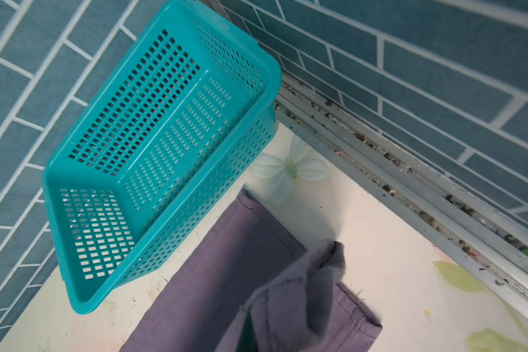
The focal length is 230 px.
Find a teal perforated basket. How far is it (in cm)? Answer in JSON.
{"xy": [176, 125], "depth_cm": 42.7}
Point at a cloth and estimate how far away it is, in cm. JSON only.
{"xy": [281, 315], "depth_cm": 8.2}
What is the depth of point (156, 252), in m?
0.312
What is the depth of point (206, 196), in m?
0.305
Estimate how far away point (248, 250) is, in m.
0.314
